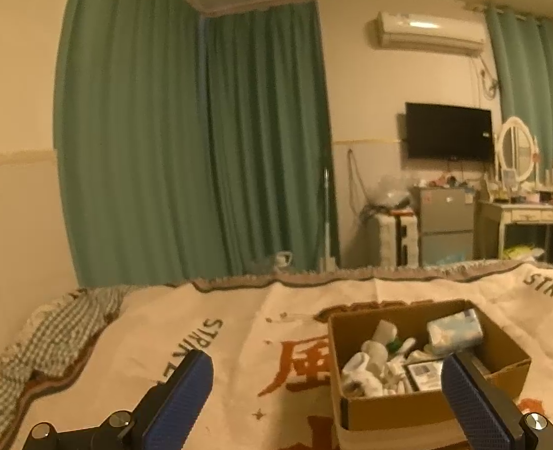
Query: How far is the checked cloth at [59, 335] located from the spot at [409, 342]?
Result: 0.77 m.
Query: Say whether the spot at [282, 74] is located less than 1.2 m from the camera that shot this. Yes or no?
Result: No.
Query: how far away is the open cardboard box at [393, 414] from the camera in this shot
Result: 0.23 m.
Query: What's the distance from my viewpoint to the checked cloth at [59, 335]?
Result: 0.60 m.
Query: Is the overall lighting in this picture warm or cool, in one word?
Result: Warm
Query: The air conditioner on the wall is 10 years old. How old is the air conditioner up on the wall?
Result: The air conditioner is 10 years old.
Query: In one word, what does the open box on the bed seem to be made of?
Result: Cardboard
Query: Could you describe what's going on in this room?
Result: A bedroom is seen from over a bed spread with a cream, patterned cover, where an open box full of assorted items sits between two dark gripper fingers. Behind it are long green curtains, a wall-mounted TV, an air conditioner, a small fridge and a dressing table with an oval mirror.
